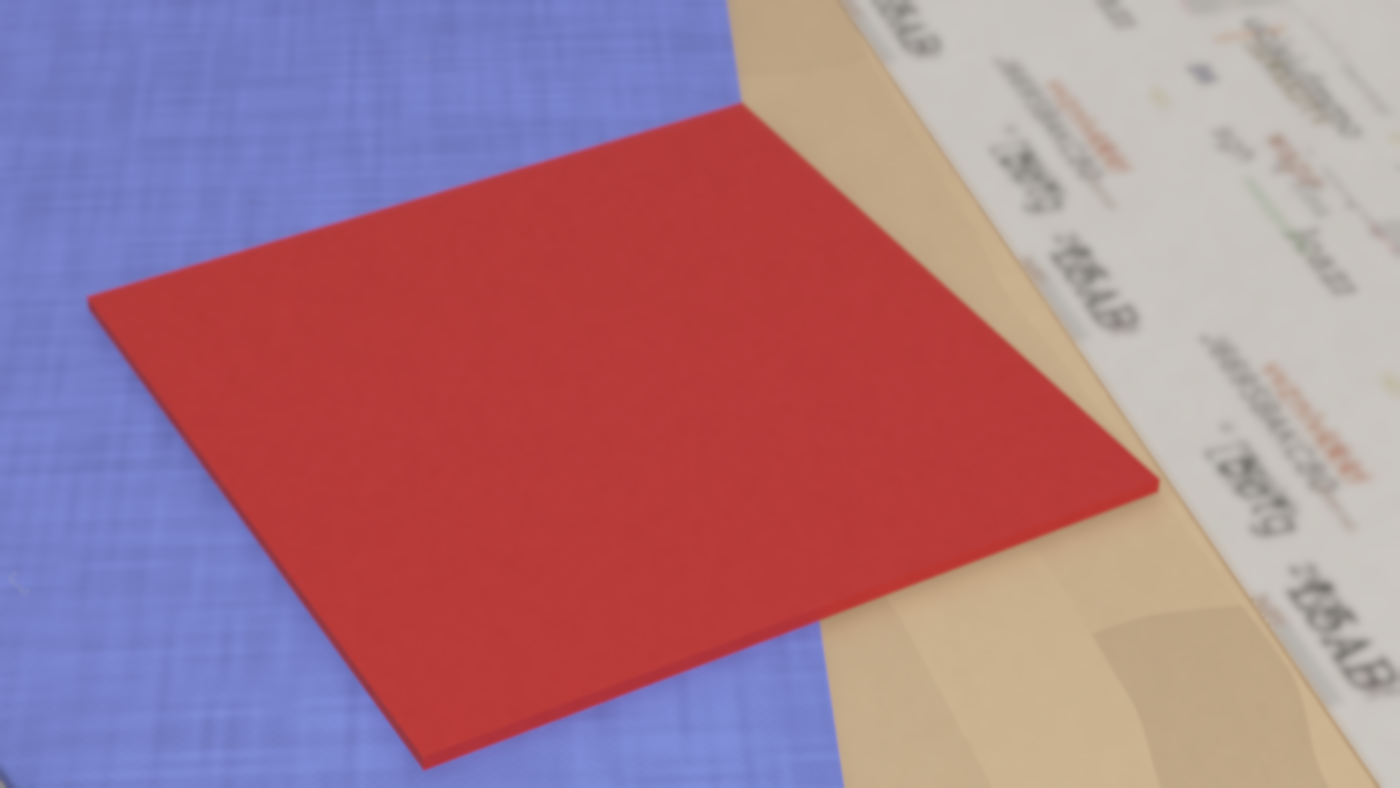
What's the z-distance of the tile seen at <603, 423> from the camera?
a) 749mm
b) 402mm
b
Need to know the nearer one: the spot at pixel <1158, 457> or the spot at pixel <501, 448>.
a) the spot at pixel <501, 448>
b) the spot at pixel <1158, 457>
a
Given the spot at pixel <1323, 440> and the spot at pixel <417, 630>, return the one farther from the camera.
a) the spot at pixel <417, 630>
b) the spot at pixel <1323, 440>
b
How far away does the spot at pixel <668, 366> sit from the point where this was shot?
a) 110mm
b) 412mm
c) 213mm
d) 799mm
b
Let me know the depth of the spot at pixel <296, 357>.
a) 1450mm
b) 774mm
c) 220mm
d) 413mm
d
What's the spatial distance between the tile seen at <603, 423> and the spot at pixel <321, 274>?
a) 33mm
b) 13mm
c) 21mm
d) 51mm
d
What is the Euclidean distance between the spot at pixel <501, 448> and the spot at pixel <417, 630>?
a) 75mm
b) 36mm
b
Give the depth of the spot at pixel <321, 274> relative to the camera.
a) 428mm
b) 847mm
a
